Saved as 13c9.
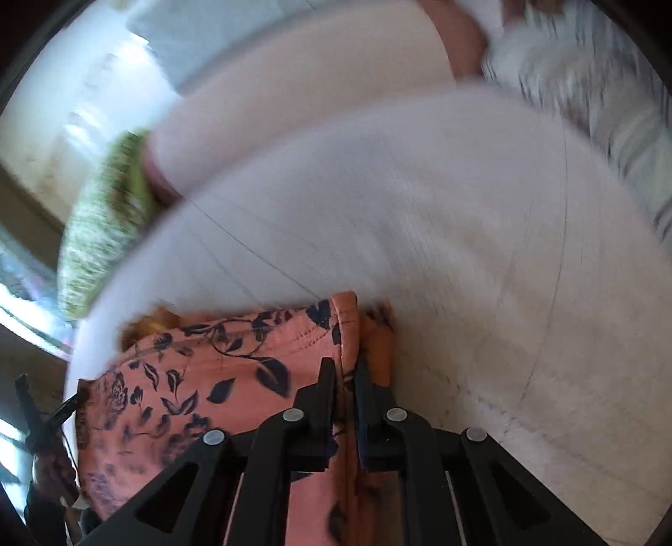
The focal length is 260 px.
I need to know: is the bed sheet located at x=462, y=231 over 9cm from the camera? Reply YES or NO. YES.
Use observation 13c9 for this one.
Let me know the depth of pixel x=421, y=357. Maybe 14.5cm.
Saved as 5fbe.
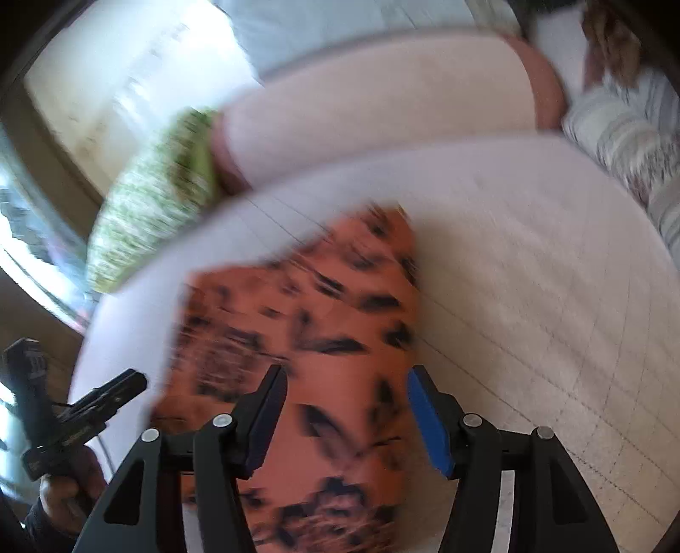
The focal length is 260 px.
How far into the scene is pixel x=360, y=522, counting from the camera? Approximately 8.4cm.
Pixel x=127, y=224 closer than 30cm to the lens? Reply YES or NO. NO.
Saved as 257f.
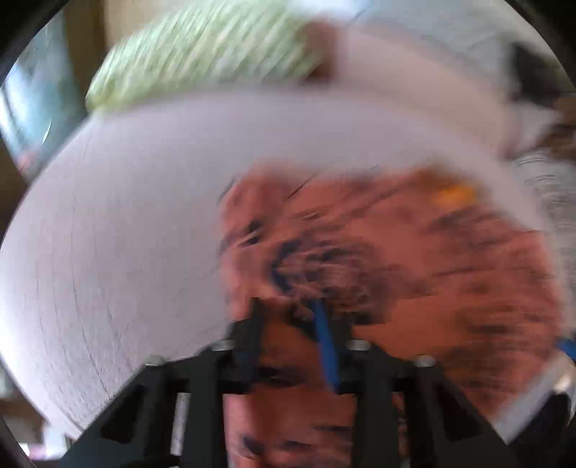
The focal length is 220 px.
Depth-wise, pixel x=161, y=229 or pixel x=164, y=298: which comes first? Closer: pixel x=164, y=298
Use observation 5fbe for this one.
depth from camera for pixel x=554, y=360 It's about 9.6cm away.
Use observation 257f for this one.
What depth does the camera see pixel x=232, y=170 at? It's about 27.2cm away.
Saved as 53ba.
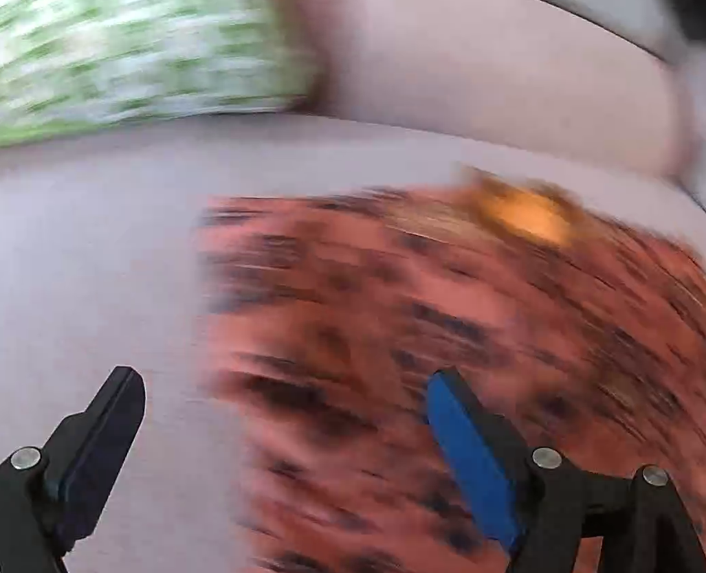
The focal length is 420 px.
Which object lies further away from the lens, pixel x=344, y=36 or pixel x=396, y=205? Pixel x=344, y=36, by depth.
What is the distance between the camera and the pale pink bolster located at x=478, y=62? Maybe 49.7cm.
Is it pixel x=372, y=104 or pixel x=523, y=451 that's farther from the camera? pixel x=372, y=104
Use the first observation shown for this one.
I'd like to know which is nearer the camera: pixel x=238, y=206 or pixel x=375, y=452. Pixel x=375, y=452 is closer to the camera.
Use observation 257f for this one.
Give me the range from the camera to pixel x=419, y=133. Looks like 41.8cm.
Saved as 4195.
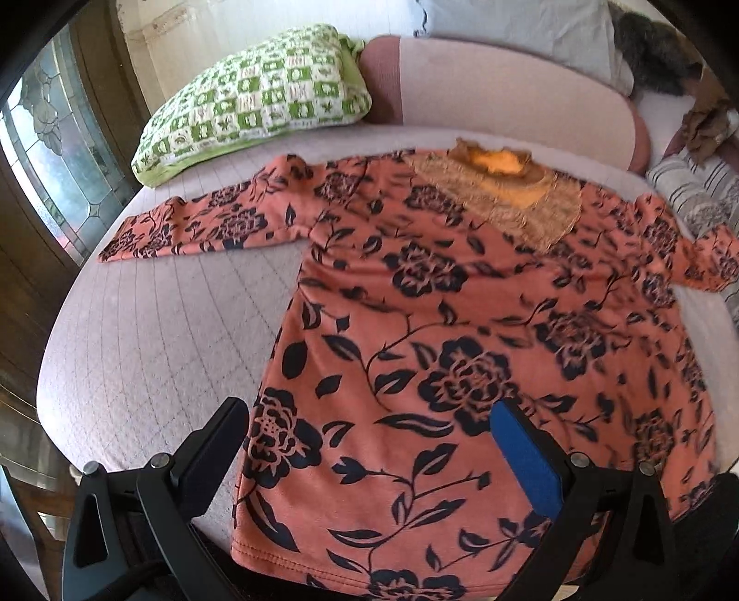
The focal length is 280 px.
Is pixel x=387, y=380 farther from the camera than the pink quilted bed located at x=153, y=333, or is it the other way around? The more distant is the pink quilted bed located at x=153, y=333.
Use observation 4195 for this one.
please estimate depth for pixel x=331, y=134 It's 46.7cm away.
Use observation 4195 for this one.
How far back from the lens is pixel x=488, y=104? I'd say 44.5cm.
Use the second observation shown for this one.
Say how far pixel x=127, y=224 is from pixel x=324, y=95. 59.7cm or so.
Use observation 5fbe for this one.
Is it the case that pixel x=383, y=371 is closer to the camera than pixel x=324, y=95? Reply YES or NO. YES.
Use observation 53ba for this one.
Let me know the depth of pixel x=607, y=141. It's 55.9cm away.
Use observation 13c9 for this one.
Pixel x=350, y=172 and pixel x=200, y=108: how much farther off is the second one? 14.4cm, approximately.
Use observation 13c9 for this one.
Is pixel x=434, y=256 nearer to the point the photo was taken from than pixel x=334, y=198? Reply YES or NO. YES.
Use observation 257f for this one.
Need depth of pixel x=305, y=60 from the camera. Close to 34.7cm.
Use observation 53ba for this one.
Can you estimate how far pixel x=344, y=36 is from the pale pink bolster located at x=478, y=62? Roughly 18.3cm in a straight line.
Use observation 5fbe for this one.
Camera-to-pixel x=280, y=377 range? Roughly 10.2cm.
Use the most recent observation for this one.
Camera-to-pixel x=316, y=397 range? Approximately 19.4cm.
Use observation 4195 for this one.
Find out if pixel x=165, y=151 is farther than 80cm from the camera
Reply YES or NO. NO.
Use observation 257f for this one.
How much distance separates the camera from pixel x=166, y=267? Somewhere near 19.5cm.
